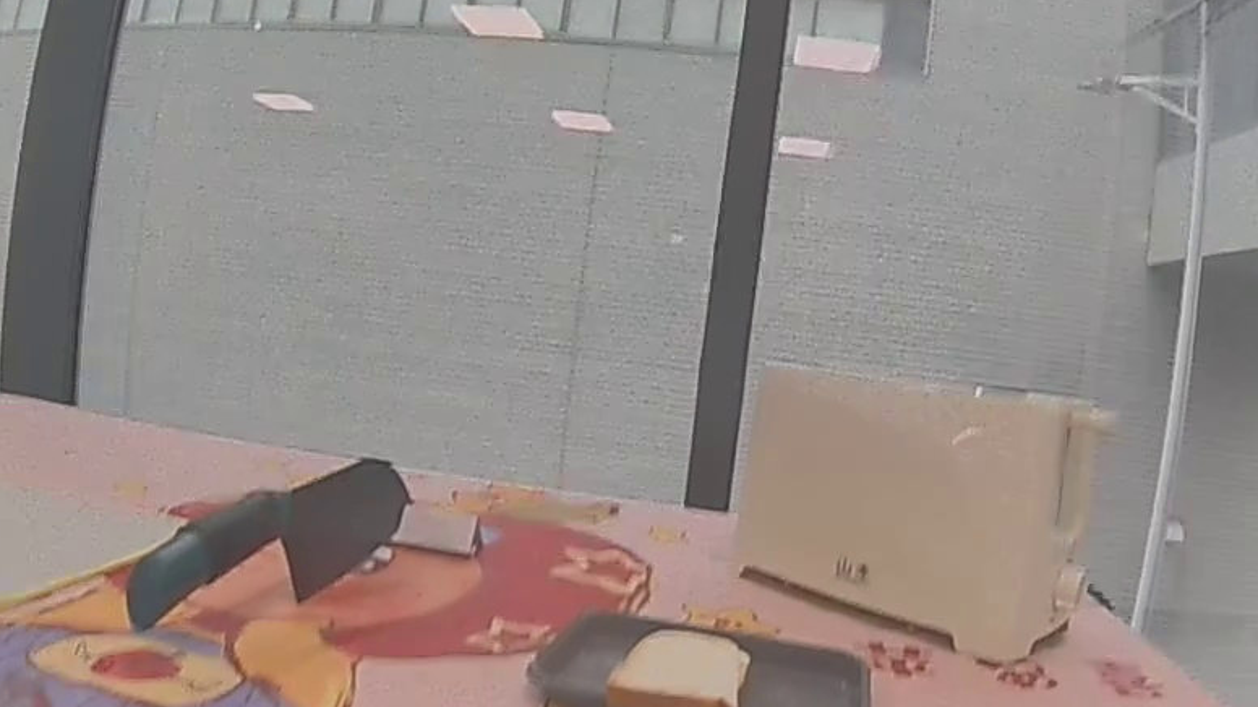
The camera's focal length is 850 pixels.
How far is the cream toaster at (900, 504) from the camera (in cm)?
58.8
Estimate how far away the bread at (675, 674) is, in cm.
37.9
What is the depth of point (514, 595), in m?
0.515
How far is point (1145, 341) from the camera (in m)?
1.541
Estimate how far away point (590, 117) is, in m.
1.578
